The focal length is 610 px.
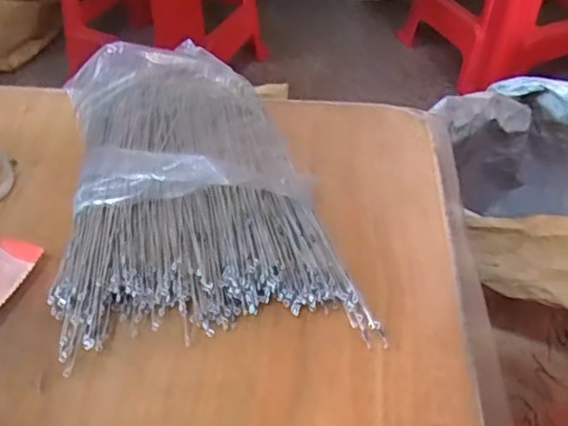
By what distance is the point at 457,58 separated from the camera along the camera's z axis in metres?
1.59

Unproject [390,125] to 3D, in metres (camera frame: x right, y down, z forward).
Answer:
(0.075, -0.062, 0.435)

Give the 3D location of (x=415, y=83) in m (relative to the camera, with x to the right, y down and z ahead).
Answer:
(0.356, -0.351, 1.660)

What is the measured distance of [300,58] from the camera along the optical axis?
67.89 inches

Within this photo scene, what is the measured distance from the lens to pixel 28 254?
0.33 meters

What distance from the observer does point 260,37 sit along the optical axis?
5.560 ft

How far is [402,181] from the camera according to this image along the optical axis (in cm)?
39.6

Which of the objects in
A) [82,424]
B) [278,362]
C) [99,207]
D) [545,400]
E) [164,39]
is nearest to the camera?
[82,424]

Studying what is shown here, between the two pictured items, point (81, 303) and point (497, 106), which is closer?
point (81, 303)

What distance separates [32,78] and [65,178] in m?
1.49

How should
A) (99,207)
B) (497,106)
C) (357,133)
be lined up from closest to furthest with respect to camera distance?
(99,207)
(357,133)
(497,106)

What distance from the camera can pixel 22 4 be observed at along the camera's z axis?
1.53 metres

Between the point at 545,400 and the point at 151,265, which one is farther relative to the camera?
the point at 545,400

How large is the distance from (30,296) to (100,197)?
0.07 m

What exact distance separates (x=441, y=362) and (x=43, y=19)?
156.4cm

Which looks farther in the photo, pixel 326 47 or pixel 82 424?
pixel 326 47

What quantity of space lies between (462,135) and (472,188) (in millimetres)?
153

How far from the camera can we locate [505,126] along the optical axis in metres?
0.68

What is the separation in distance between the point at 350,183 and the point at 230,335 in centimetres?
13.3

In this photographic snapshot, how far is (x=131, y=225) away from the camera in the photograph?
12.96 inches

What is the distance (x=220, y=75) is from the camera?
450 millimetres

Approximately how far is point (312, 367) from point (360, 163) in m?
0.16

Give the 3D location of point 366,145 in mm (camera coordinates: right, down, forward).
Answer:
(57, -47, 422)
